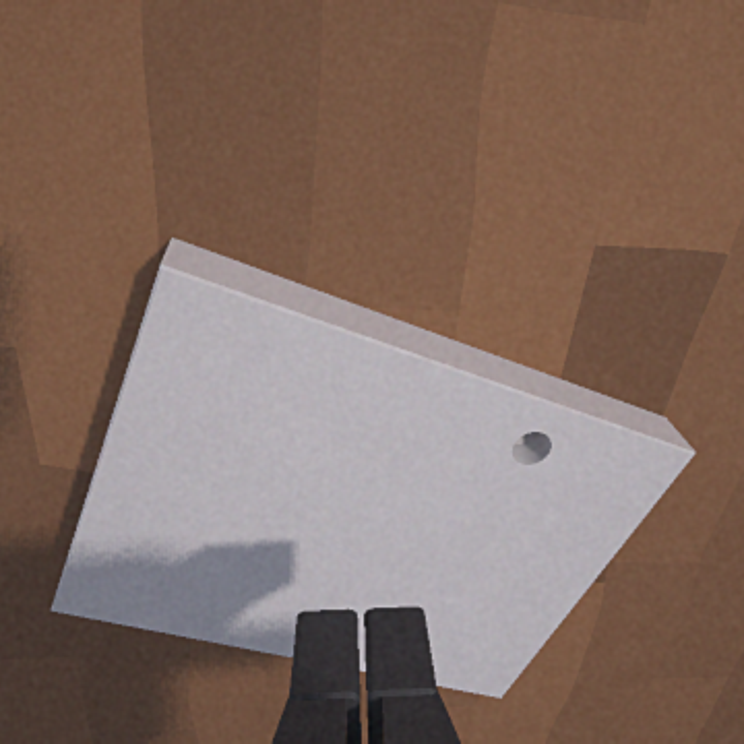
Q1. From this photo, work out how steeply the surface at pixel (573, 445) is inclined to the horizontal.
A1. Around 0 deg

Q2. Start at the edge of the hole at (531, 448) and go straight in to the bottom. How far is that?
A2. Around 0.6 cm

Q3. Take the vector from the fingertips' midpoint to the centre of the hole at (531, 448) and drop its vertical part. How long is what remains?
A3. Around 3.6 cm

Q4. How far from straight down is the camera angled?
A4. Around 31 deg

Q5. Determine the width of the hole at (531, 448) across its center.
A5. Around 0.8 cm

